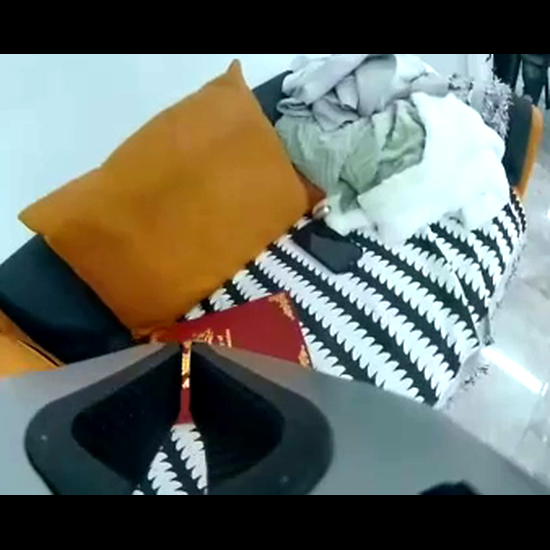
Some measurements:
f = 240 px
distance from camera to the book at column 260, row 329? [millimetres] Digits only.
399
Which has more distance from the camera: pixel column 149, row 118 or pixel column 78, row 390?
pixel column 149, row 118
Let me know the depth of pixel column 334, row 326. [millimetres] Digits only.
432
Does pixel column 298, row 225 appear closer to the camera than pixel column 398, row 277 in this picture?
No.
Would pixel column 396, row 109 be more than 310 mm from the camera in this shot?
Yes.
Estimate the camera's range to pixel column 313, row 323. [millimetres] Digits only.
443
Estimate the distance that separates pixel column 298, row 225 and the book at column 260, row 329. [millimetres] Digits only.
289
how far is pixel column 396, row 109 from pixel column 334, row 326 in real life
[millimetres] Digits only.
445
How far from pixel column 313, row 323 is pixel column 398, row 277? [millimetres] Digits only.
171
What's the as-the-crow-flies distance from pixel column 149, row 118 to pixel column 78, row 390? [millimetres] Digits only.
612
